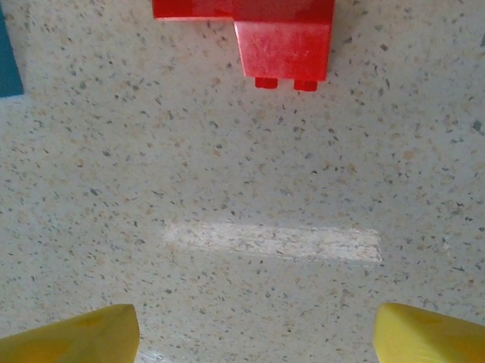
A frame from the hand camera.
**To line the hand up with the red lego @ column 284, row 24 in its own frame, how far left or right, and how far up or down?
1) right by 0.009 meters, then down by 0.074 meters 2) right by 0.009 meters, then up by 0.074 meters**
2

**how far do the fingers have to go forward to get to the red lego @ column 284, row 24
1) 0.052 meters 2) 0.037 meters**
1

